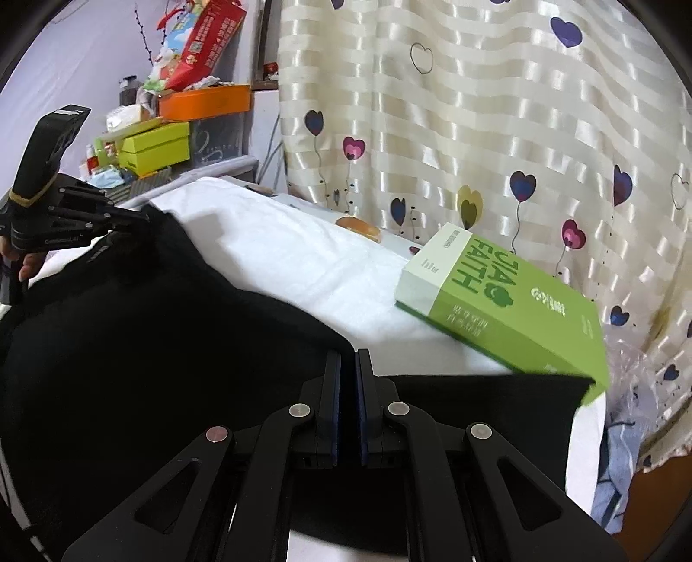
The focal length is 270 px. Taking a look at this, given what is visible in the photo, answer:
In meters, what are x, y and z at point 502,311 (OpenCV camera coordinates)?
(0.137, 0.018, 0.200)

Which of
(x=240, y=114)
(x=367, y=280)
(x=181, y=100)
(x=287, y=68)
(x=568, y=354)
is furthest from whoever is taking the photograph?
(x=240, y=114)

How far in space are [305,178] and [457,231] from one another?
267mm

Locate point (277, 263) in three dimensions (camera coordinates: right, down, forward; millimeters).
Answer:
(-72, -30, 286)

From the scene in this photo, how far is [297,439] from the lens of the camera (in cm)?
6.7

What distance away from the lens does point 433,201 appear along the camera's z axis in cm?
41.8

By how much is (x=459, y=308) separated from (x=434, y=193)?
0.891 ft

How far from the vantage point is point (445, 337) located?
23.2 centimetres

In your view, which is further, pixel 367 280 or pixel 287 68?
pixel 287 68

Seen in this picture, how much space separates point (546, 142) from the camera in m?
0.244

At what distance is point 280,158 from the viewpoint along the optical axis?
2.007 ft

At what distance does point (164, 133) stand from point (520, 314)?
2.336 feet

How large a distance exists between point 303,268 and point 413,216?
240 millimetres

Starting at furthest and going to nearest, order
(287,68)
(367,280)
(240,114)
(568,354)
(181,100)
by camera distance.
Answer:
(240,114), (181,100), (287,68), (367,280), (568,354)

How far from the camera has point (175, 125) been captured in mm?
438

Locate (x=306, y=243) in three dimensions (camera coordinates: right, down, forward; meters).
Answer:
(-0.045, -0.058, 0.322)

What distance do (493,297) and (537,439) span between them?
0.451 ft

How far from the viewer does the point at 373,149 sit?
368 millimetres

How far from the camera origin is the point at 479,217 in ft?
1.247

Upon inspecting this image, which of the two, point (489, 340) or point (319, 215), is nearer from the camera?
point (489, 340)

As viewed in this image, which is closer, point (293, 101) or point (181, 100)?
point (293, 101)

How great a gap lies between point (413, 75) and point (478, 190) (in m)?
0.205

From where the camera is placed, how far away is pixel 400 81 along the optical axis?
289 millimetres
